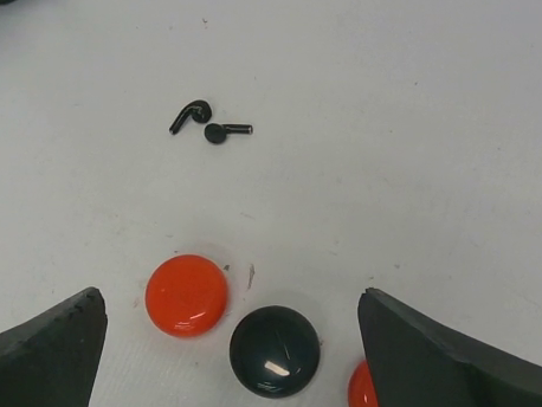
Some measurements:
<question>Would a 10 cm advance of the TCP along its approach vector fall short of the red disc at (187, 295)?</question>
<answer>no</answer>
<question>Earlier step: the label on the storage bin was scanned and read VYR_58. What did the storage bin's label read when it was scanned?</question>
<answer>VYR_58</answer>
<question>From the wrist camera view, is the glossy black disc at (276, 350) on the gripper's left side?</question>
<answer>no</answer>
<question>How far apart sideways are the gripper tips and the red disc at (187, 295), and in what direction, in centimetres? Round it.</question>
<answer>Looks like 3 cm left.</answer>
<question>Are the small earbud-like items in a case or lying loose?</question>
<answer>They are lying loose on the surface.</answer>
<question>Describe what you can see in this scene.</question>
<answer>A pale, slightly marked surface holds two small black earbud-like items, a glossy dark round object and two orange-red round objects. One of the orange-red objects is partly hidden behind the gripper's right finger. The gripper's two dark fingers show at the lower left and lower right.</answer>
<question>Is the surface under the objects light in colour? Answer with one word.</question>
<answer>Yes</answer>
